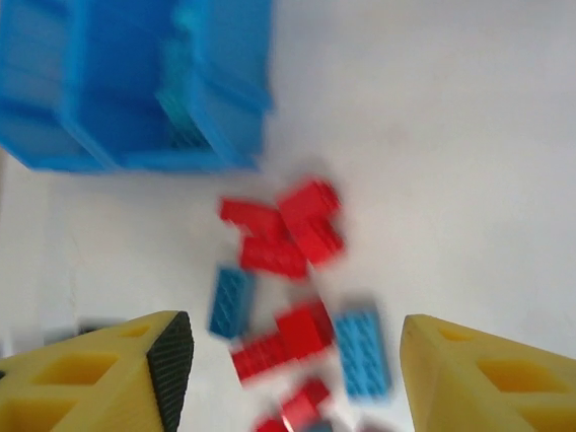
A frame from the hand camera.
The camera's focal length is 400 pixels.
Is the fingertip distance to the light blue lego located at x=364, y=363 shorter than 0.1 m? no
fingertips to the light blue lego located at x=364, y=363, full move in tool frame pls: 0.054 m right, then 0.178 m down, then 0.138 m forward
